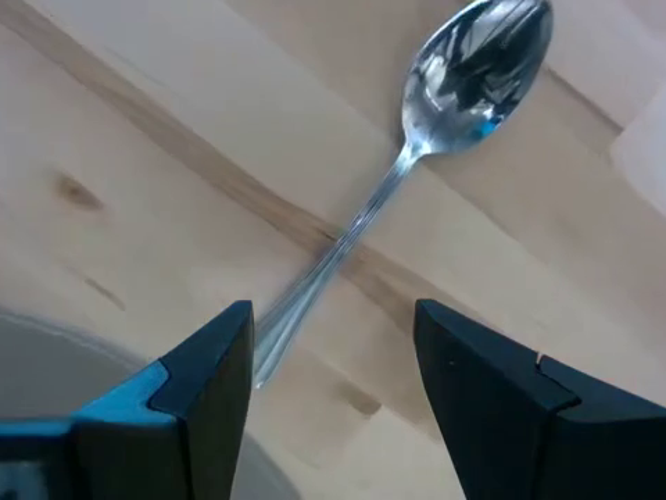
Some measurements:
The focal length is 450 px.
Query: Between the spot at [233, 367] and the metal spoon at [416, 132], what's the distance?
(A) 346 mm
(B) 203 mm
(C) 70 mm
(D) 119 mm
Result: D
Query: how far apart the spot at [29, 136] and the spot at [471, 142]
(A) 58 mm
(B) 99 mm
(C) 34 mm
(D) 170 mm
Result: D
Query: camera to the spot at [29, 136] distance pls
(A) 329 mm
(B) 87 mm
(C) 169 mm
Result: C
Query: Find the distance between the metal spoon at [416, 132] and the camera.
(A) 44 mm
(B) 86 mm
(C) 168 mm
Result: C
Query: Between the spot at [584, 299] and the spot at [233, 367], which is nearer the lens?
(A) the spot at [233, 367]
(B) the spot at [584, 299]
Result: A
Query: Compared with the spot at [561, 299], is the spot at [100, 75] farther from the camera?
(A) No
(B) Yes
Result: A
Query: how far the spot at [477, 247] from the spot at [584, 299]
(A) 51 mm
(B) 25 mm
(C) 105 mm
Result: A
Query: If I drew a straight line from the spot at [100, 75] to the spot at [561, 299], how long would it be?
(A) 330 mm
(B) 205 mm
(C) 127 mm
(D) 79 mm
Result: B
